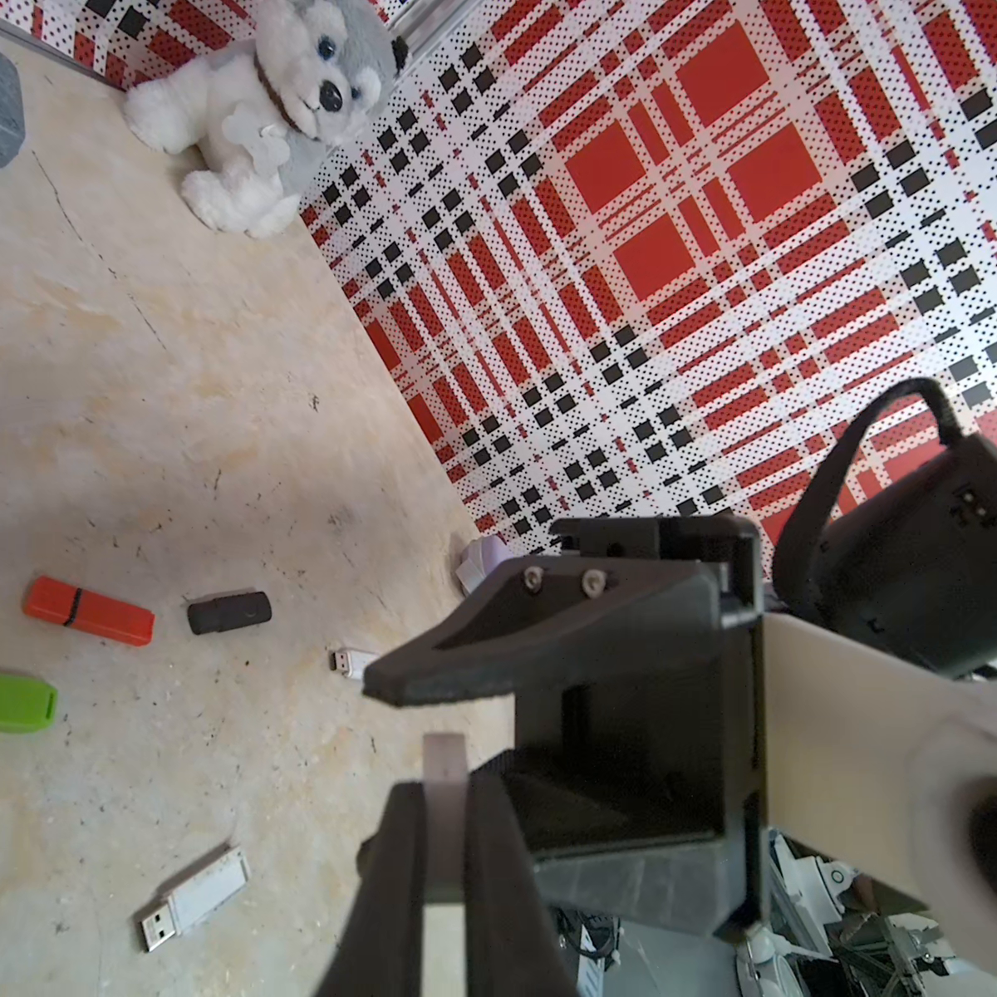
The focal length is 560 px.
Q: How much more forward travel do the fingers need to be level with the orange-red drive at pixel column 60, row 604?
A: 14.7 centimetres.
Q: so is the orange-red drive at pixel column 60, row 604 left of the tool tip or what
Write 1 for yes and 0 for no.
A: 1
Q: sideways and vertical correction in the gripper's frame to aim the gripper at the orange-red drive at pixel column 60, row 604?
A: Left: 17.7 centimetres / down: 7.2 centimetres.
